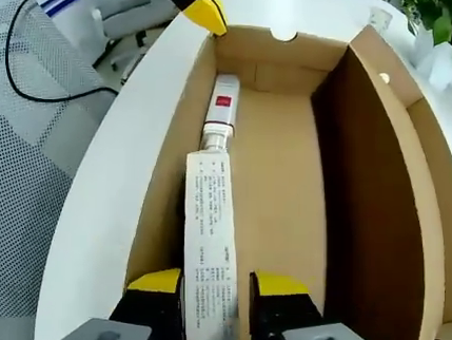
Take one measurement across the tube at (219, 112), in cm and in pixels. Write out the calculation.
Actual span ≈ 2.6 cm
Opposite edges: (208, 111), (235, 114)
Apparent span = √((235 − 208)² + (114 − 111)²) = 27 px
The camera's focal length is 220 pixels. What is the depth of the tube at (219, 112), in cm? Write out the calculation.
Distance = focal length × actual span / apparent span = 220 × 2.6 / 27 = 21.2 cm
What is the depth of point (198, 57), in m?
0.170
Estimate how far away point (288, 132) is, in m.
0.231
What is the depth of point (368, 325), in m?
0.094
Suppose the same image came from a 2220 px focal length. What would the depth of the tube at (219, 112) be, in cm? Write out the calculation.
Distance = focal length × actual span / apparent span = 2220 × 2.6 / 27 = 213.8 cm
